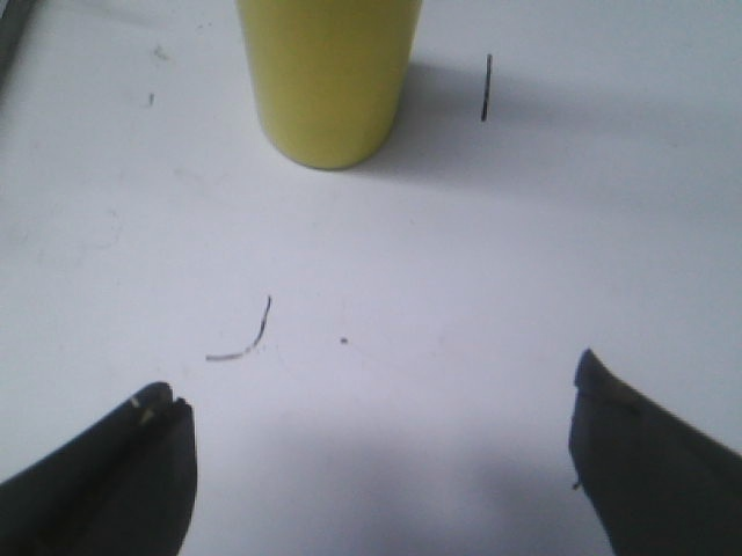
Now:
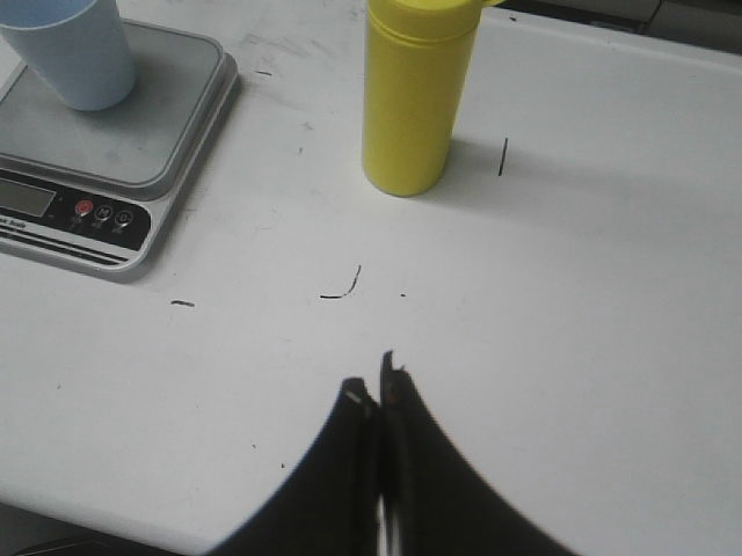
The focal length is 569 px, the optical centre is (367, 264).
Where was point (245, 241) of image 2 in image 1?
[64, 274]
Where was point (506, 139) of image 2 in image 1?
[489, 57]
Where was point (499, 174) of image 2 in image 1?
[482, 118]
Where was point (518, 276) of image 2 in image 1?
[526, 291]
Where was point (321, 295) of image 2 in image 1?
[208, 356]
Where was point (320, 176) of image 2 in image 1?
[190, 143]
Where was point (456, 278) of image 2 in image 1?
[428, 306]
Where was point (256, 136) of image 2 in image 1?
[72, 76]
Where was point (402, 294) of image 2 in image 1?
[343, 339]
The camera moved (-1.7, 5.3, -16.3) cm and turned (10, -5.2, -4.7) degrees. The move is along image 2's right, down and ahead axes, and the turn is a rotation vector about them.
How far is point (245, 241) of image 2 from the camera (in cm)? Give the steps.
Same point in image 1: (64, 274)
Lens distortion: small
Without the rotation = (64, 274) rotated by (-10, 5.2, 4.7) degrees = (120, 350)
Parallax in x = 120 - 245 = -125 px
Pixels from centre = 120 - 367 = -247 px
Depth = (focal length * move right - pixels from centre * move ahead) / parallax = (569 * (-1.7) - (-247) * (-16.3)) / (-125) = (-967.3 - 4026.1) / (-125) = -4993.4 / (-125) = 39.9 cm
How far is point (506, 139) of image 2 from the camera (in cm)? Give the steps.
Same point in image 1: (489, 57)
Lens distortion: small
Without the rotation = (489, 57) rotated by (-10, 5.2, 4.7) degrees = (550, 172)
Parallax in x = 550 - 506 = 44 px
Pixels from centre = 550 - 367 = 183 px
Depth = (focal length * move right - pixels from centre * move ahead) / parallax = (569 * (-1.7) - 183 * (-16.3)) / 44 = (-967.3 - (-2982.9)) / 44 = 2015.6 / 44 = 45.8 cm
